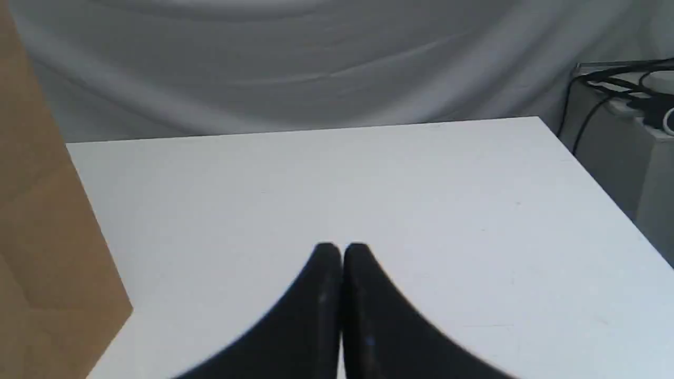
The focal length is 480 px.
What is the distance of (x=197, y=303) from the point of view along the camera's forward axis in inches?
15.28

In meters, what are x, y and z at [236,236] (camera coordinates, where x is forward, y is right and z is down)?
(0.462, -0.101, 0.073)

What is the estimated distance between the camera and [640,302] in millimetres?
355

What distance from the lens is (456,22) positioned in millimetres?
1087

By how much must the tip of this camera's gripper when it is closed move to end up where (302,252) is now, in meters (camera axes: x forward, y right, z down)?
(0.313, -0.036, 0.053)

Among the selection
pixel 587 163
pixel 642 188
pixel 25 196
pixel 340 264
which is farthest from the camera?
pixel 587 163

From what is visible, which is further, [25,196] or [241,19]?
[241,19]

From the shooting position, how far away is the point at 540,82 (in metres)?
1.200

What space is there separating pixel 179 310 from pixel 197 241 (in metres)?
0.088

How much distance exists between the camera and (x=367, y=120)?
1.204 metres

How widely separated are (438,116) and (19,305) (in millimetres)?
1049

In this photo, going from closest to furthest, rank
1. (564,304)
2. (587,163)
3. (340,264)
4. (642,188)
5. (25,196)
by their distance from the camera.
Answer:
(340,264)
(25,196)
(564,304)
(642,188)
(587,163)

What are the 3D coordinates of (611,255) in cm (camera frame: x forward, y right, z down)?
(40.1, 22.3, 7.8)

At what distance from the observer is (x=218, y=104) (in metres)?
1.135

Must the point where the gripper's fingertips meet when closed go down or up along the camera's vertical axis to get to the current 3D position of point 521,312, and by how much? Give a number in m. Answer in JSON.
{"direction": "down", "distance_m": 0.082}

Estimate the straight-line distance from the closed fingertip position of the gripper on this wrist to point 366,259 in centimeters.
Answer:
1.8

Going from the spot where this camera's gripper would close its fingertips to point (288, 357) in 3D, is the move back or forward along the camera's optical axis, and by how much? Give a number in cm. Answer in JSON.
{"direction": "back", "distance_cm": 5.5}

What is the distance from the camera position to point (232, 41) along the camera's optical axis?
41.15 inches

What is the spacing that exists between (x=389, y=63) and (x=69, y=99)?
0.732 meters

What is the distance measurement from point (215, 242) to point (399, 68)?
0.778 meters

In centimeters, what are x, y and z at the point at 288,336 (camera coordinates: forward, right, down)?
(7.3, -0.8, 2.7)

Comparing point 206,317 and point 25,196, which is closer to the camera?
point 25,196

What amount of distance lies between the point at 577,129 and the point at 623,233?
82.4 cm

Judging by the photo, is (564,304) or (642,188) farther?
(642,188)

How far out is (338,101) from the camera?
1.162 metres

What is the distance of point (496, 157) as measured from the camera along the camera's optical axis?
1.842 feet

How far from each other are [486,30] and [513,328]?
897mm
